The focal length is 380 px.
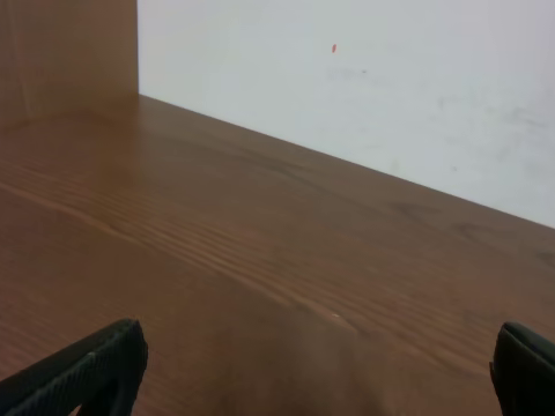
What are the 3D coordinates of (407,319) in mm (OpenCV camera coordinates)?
(122, 105, 342)

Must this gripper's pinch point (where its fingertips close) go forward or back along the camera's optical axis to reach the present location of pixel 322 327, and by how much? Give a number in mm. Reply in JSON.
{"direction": "forward", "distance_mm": 227}

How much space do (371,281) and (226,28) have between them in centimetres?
48.2

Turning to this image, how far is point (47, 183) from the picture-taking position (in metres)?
0.452

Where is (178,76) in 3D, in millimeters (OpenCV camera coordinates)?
(-178, -240, 706)

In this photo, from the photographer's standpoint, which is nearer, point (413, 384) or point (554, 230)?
point (413, 384)

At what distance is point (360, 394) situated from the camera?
10.72 inches

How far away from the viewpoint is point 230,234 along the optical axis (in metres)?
0.418

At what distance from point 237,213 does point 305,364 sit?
8.41 inches

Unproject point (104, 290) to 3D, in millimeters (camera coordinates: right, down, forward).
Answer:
(-142, 69, 327)

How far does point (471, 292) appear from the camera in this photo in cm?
38.6

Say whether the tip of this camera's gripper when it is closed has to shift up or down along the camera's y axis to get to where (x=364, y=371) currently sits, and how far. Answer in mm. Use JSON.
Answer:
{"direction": "down", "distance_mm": 95}

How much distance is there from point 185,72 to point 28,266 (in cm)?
46.4

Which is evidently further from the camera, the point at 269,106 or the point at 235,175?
the point at 269,106

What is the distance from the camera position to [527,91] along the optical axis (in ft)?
1.584

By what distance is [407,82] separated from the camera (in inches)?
21.46

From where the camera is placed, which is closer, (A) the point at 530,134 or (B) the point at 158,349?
(B) the point at 158,349

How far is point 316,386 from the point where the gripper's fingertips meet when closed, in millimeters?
205

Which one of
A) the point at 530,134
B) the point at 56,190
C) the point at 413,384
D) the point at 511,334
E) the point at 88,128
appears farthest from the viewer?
the point at 88,128

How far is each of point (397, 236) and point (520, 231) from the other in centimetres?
21.6

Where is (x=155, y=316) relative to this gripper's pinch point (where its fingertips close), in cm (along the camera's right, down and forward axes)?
(-10.5, 5.3, 21.6)

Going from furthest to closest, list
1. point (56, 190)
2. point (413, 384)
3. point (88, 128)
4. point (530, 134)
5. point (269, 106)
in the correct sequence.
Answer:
point (269, 106)
point (88, 128)
point (530, 134)
point (56, 190)
point (413, 384)

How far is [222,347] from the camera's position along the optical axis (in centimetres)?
29.4

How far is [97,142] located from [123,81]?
0.210 metres

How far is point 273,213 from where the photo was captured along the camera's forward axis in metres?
0.467

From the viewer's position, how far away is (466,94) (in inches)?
20.36

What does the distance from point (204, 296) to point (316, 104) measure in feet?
1.308
